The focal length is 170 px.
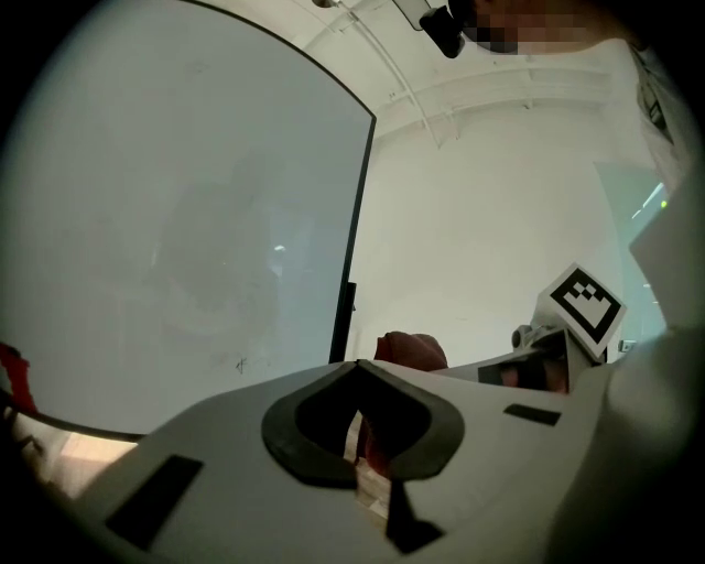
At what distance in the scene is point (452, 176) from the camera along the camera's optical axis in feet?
4.765

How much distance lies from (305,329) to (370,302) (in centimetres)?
157.4

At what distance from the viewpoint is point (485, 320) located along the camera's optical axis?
119.0 centimetres

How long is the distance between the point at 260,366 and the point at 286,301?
0.411 ft

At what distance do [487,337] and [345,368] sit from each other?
1.617 meters

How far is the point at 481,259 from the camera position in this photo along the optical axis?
126.0 centimetres

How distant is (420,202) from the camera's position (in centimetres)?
164.3

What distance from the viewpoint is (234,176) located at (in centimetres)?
19.7

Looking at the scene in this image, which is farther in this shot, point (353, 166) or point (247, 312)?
point (353, 166)

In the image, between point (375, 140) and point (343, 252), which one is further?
point (375, 140)

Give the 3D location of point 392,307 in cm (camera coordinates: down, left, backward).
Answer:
(27.3, -40.6, -170.4)

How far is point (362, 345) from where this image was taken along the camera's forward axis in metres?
1.848

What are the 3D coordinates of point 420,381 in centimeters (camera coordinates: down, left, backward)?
(5.0, -3.3, -7.3)

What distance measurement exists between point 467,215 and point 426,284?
2.594 ft

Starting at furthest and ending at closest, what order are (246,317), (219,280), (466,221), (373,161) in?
(373,161) > (466,221) > (246,317) > (219,280)

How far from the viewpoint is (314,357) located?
33.4cm

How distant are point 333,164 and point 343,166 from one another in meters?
0.031

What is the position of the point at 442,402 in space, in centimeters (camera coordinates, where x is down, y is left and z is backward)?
(4.9, -3.6, -5.4)

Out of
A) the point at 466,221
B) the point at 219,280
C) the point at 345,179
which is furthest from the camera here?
the point at 466,221

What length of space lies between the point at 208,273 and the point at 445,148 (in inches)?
94.39

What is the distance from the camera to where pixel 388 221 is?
184.2 centimetres

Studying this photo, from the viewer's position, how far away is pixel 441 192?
151.8 centimetres
